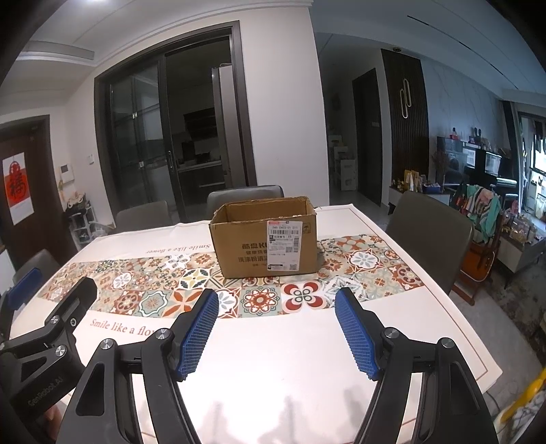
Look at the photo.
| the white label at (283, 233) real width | 7.3 centimeters |
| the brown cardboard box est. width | 22.8 centimeters |
